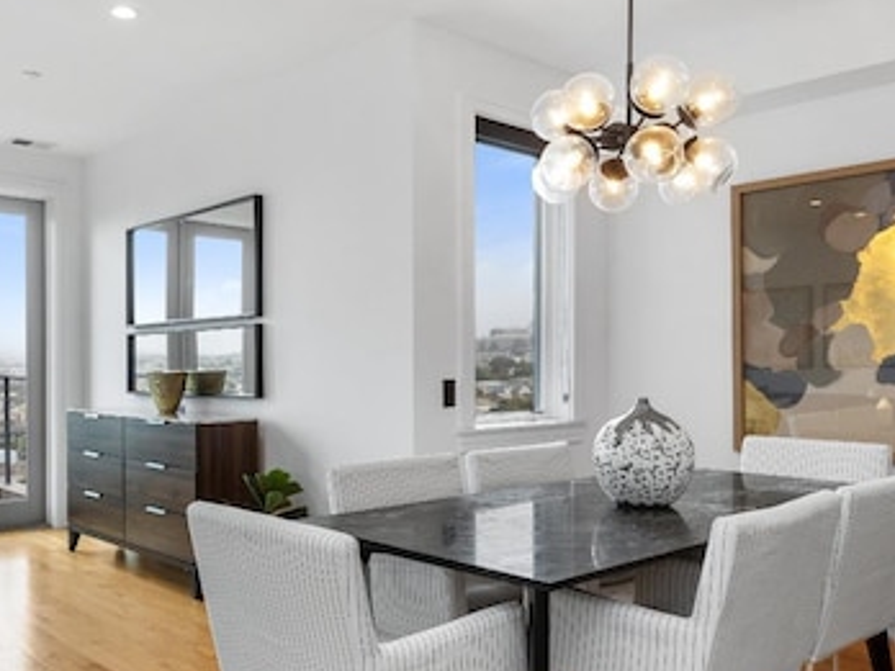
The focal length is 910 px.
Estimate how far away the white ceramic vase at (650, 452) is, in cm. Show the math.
Opposite edges: (644, 396), (644, 509)
Real span ≈ 31.2 cm
Apparent span = 509 − 396 = 113 px
Distance = focal length × real span / apparent span = 910 × 31.2 / 113 = 251.3 cm
